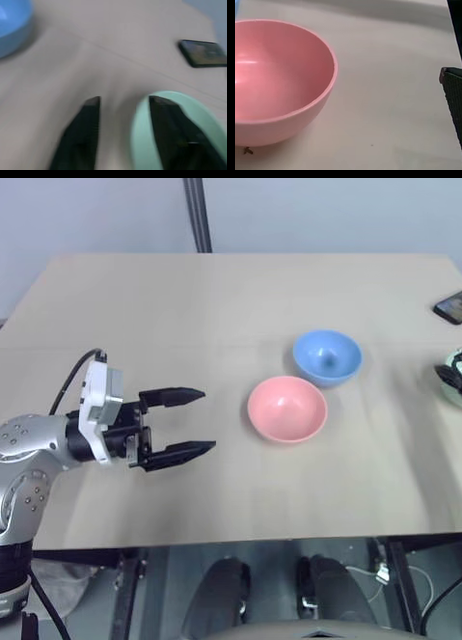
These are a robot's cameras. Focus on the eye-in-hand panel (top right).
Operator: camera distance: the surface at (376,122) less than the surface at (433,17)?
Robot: yes
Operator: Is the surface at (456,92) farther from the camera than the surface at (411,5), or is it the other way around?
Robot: the surface at (411,5)
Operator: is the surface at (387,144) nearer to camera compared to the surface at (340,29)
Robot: yes
